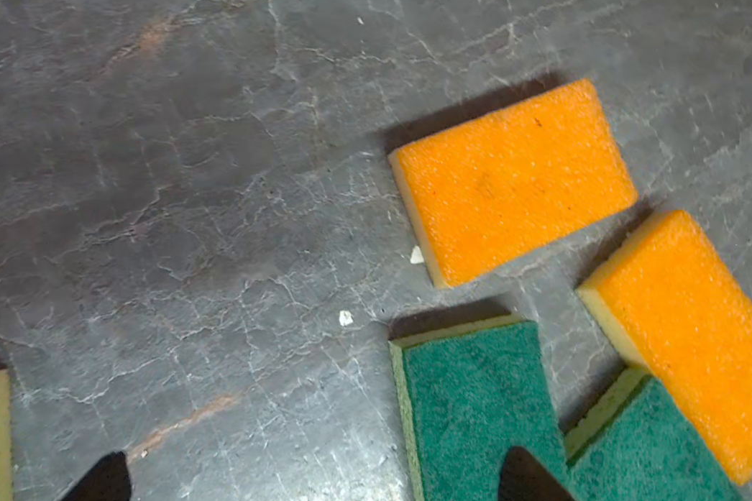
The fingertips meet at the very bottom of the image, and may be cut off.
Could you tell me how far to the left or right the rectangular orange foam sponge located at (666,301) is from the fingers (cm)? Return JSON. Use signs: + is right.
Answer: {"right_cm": 18.6}
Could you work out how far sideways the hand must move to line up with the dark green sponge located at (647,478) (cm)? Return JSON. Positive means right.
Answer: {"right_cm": 16.4}
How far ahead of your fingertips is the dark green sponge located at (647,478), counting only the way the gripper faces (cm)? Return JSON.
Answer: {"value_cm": 9.1}
